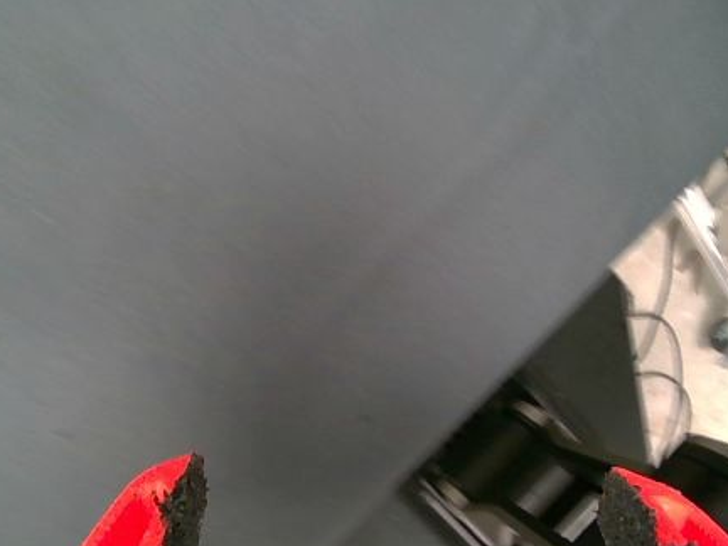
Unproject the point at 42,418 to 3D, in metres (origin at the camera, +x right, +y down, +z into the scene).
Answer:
(-0.096, 0.043, 0.189)

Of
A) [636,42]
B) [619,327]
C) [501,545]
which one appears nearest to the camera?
[636,42]

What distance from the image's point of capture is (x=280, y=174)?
20.5 cm

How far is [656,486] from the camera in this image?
0.088 meters

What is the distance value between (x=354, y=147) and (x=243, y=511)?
0.404 feet

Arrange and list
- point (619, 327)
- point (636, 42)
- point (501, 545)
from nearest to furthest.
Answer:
1. point (636, 42)
2. point (501, 545)
3. point (619, 327)

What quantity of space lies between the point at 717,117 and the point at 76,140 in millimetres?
221

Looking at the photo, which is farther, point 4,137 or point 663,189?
point 663,189

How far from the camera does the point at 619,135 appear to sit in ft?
0.779

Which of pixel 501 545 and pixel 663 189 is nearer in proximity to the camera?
pixel 663 189

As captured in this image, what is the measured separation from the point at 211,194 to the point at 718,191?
1308mm

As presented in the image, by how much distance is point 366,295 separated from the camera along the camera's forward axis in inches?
8.49

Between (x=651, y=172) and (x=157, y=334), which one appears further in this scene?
(x=651, y=172)

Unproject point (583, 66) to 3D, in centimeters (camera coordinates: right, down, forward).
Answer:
(7.5, -7.0, 23.1)

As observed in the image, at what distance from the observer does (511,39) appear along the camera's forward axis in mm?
223

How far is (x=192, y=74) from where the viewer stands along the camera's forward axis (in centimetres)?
19.5

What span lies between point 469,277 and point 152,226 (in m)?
0.105

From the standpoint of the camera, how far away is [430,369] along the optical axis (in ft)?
0.736

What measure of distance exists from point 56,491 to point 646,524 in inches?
6.78

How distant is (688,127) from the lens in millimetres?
245

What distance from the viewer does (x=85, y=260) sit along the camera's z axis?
19.0cm

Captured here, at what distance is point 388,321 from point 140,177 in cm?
8.9

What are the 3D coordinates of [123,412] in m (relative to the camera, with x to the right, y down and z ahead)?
(-0.074, 0.043, 0.196)
